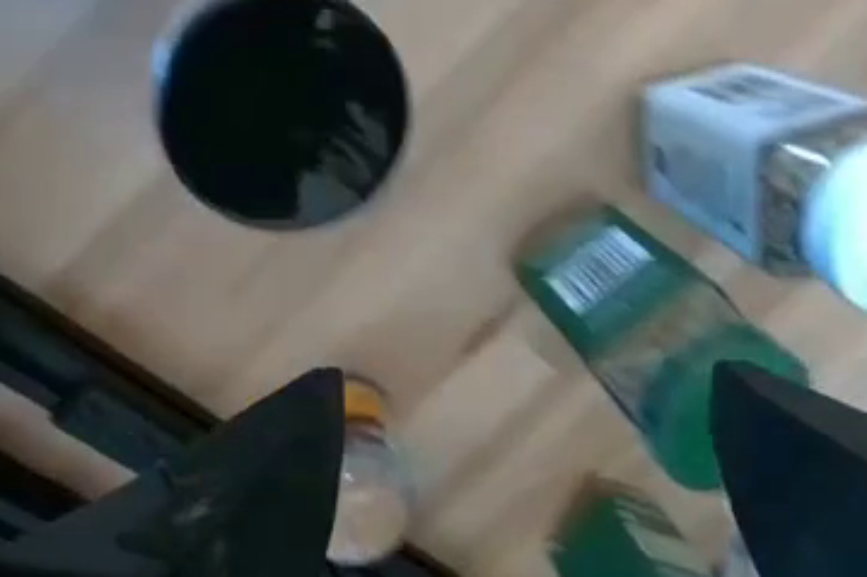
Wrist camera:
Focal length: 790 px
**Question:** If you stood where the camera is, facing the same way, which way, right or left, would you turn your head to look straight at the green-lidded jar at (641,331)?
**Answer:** Right

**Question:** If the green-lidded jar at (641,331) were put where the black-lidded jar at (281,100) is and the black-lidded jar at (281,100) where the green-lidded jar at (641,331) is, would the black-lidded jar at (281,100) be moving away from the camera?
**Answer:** Yes

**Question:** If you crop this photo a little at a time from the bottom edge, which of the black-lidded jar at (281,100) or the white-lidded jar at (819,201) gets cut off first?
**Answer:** The white-lidded jar

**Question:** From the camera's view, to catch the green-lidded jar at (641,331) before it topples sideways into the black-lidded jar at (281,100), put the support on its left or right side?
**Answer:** Left

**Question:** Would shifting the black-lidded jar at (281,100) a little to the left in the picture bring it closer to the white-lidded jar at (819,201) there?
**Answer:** No

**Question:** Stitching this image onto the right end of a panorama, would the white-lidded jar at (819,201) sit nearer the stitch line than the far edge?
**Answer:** No

